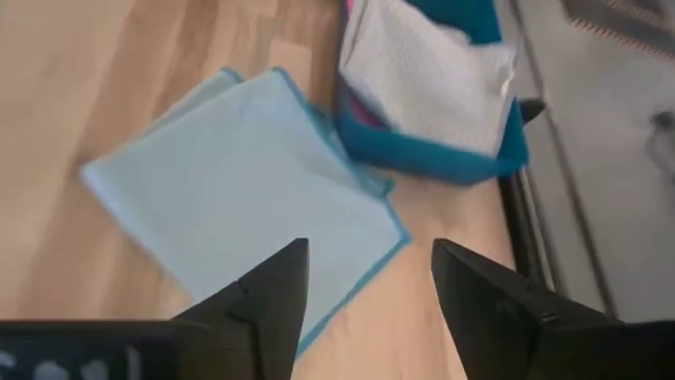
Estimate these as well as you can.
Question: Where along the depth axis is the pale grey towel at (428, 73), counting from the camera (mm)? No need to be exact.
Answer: 325 millimeters

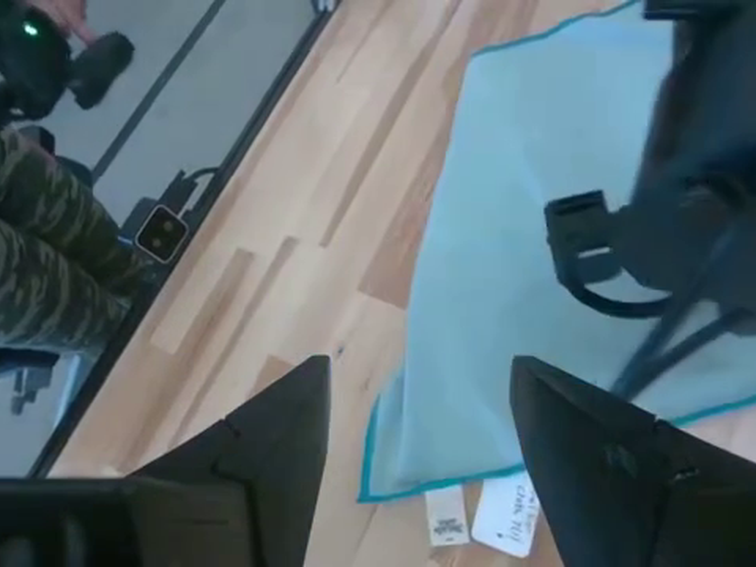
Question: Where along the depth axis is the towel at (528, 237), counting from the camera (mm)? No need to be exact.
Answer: 384 millimeters

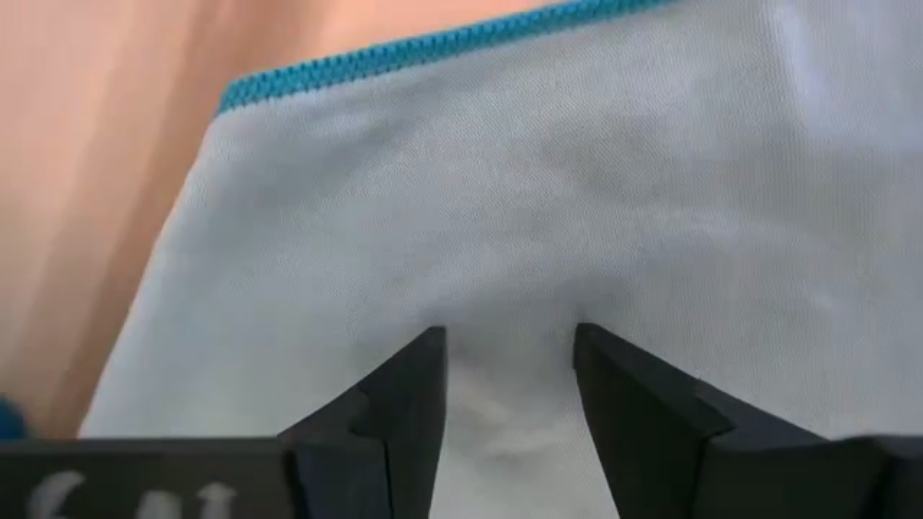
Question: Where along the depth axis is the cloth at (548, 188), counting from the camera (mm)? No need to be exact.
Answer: 103 millimeters

